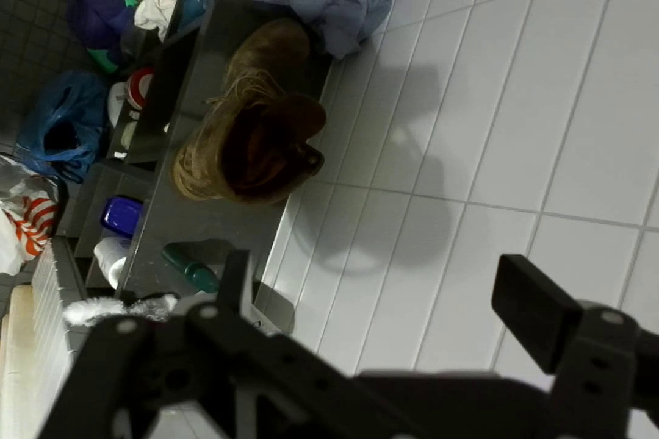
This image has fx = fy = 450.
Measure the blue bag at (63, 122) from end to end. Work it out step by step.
True size: about 32.0 cm
Edges: (49, 174), (79, 70)
Size in pixels = sqrt((79 - 49)^2 + (174 - 70)^2) = 108 px
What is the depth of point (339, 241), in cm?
58.5
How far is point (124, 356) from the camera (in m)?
0.095
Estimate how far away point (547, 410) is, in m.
0.075
